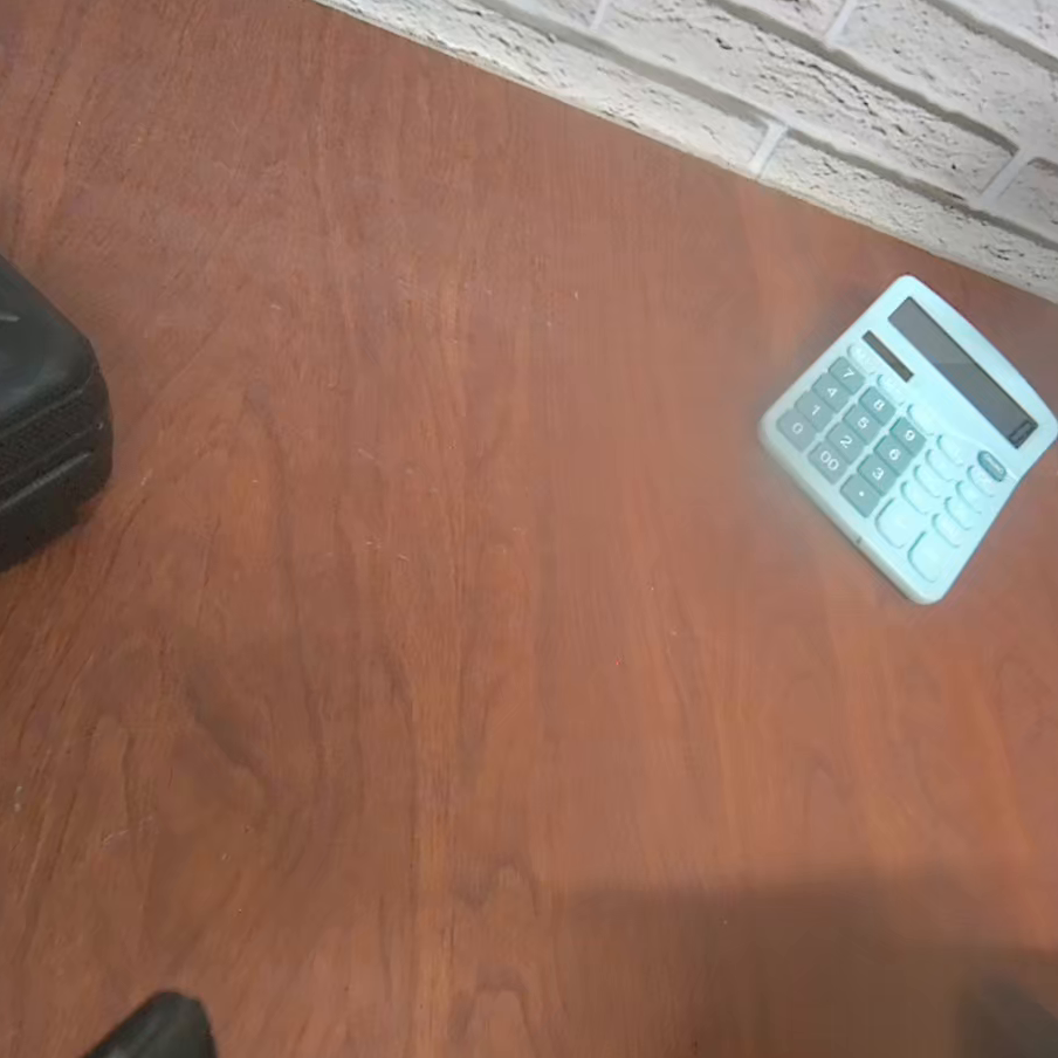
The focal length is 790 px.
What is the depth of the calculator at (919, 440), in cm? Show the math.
True span ≈ 11.8 cm
Endpoints: (828, 349), (995, 516)
Span in pixels = √((995 - 828)² + (516 - 349)²) = 236 px
Depth = focal length × true span / span in pixels = 790 × 11.8 / 236 = 39.5 cm
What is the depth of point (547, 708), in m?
0.28
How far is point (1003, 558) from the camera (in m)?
0.43
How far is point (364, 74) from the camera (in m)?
0.40
